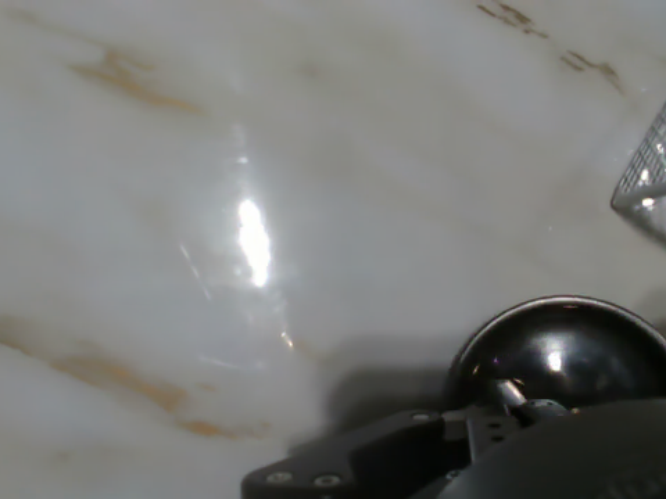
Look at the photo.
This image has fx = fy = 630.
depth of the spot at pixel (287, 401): 208 millimetres
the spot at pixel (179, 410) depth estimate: 206 millimetres
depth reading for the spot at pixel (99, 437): 204 millimetres
